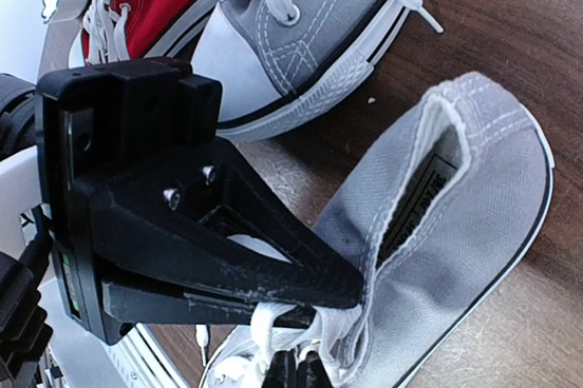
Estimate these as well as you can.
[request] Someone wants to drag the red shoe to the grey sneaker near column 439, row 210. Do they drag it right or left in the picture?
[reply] right
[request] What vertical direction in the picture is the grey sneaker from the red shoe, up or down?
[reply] down
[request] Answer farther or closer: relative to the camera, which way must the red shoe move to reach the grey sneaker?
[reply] closer
